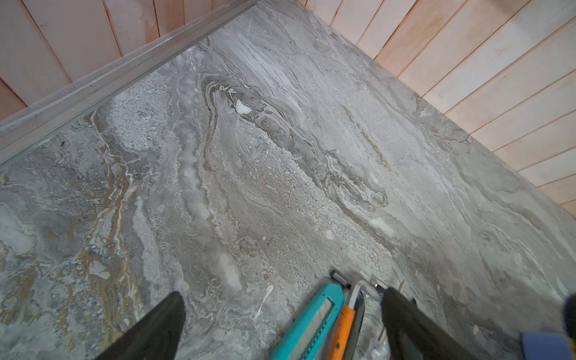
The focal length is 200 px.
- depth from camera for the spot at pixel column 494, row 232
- 338 mm
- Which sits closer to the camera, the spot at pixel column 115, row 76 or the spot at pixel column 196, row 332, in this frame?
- the spot at pixel column 196, row 332
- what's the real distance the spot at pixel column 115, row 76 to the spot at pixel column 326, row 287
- 359 mm
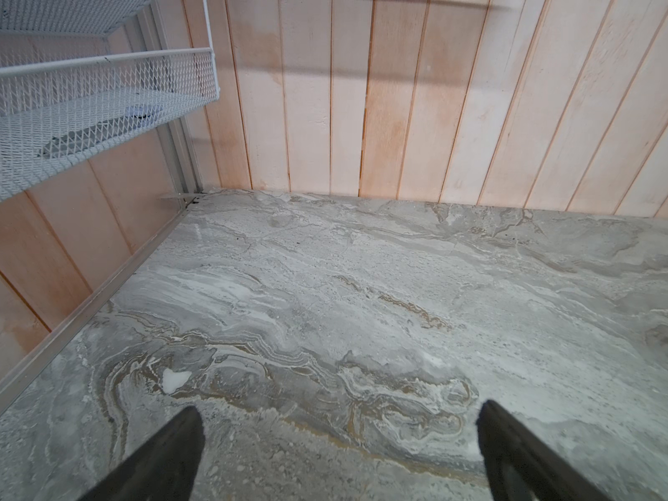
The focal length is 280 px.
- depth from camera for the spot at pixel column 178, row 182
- 473 mm
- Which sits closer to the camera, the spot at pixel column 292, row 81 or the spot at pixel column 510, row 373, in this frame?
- the spot at pixel column 510, row 373
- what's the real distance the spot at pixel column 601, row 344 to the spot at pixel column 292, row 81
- 460 mm
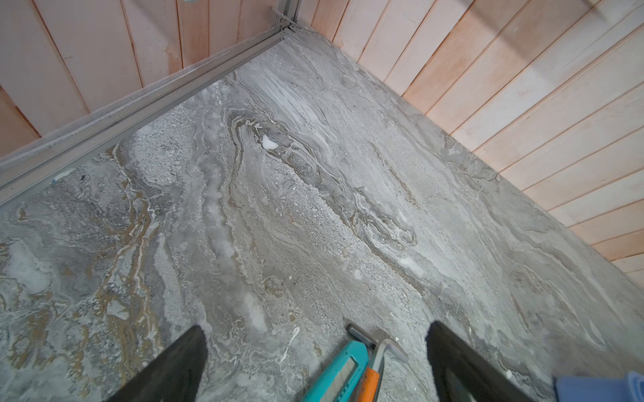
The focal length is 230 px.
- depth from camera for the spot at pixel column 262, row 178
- 259 mm
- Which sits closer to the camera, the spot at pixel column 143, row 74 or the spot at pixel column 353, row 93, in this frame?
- the spot at pixel column 143, row 74
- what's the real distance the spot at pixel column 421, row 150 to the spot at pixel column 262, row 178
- 304 mm
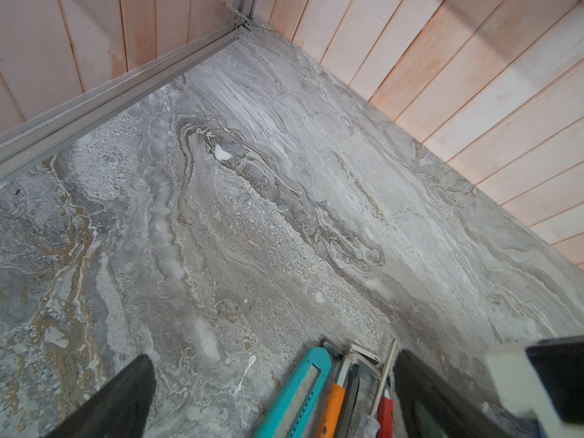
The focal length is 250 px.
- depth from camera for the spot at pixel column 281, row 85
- 387 mm
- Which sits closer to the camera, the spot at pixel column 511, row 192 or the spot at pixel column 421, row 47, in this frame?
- the spot at pixel column 421, row 47
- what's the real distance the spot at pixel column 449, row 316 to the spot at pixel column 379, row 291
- 107 mm
